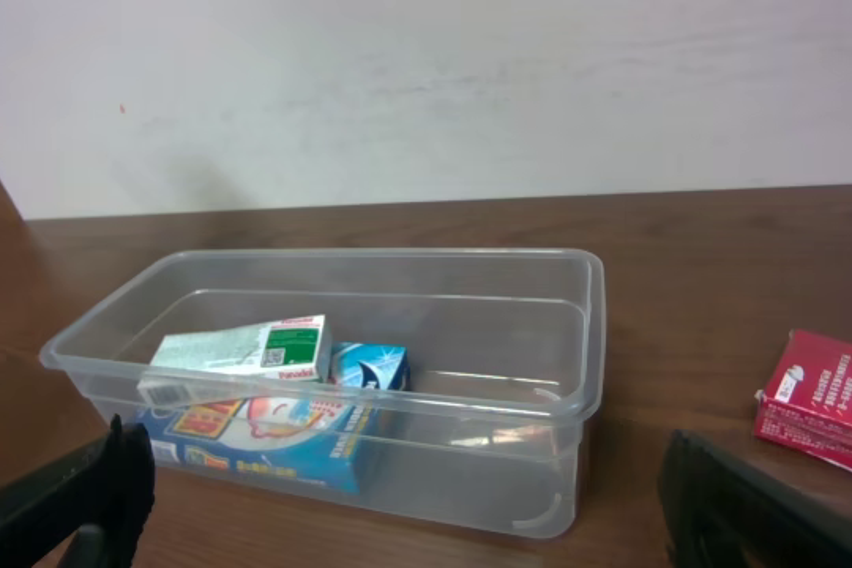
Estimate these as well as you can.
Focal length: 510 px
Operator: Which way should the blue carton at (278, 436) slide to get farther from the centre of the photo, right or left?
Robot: Left.
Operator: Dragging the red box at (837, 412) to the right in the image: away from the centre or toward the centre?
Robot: Away from the centre.
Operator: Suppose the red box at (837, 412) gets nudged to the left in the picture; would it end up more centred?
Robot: Yes.
